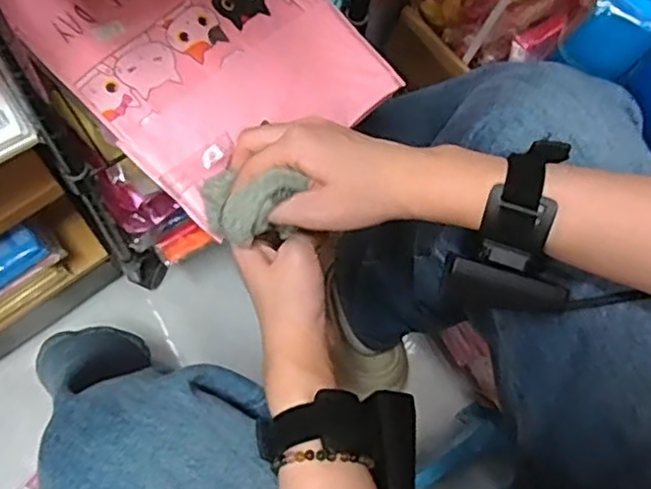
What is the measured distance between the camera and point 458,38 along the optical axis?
0.65 m

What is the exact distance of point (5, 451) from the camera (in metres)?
0.82

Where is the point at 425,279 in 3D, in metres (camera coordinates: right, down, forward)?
(0.077, 0.026, 0.522)

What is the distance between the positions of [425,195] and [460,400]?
56.7 centimetres

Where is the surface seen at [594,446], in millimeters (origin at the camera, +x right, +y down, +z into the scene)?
(172, 129, 441)

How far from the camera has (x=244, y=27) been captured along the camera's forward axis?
1.604 ft

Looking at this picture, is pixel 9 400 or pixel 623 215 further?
pixel 9 400

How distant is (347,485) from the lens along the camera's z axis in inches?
13.99

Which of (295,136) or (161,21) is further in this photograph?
(161,21)

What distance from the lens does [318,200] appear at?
1.250 feet

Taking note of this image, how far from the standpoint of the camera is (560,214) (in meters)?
0.36

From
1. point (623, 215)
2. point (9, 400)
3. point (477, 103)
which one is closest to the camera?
point (623, 215)

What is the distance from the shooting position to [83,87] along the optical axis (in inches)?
17.16

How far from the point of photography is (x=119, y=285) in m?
0.92

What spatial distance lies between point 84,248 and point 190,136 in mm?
361

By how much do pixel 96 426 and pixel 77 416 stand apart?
1.6cm

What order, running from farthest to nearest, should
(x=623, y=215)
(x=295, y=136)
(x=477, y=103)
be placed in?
(x=477, y=103) → (x=295, y=136) → (x=623, y=215)

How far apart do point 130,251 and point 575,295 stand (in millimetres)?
474

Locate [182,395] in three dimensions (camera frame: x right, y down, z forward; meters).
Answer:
(-0.078, 0.082, 0.365)

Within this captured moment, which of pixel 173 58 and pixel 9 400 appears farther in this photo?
pixel 9 400

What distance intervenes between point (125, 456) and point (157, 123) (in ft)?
0.71

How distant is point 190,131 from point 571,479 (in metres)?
0.34

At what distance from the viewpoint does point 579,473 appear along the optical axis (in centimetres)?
45.0
